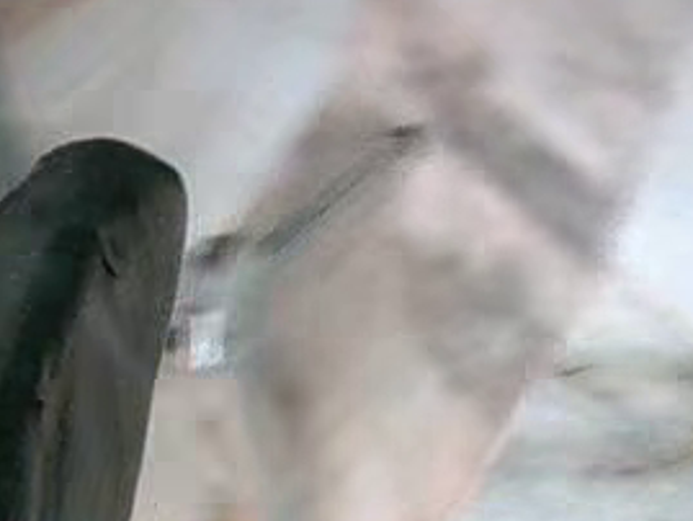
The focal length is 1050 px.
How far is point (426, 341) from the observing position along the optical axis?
891mm

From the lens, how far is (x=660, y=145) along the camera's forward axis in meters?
0.87

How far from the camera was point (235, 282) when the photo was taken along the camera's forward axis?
0.64 metres

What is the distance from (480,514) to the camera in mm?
846

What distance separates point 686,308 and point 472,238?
0.19m

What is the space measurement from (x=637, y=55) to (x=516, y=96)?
11.3 cm

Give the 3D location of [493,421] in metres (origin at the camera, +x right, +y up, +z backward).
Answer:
(0.120, -0.129, -0.860)

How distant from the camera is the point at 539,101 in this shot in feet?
2.98

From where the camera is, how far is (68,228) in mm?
77

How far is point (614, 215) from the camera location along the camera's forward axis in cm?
87.2

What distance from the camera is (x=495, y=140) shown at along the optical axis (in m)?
0.91

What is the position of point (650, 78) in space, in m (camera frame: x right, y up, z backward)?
(0.266, 0.159, -0.886)

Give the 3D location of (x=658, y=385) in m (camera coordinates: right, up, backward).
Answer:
(0.249, -0.099, -0.833)

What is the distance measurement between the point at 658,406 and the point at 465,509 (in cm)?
17.4

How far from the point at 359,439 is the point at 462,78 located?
33.0cm

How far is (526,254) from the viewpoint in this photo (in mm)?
885

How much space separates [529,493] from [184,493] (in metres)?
0.29

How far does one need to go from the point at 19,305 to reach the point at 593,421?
81.1cm
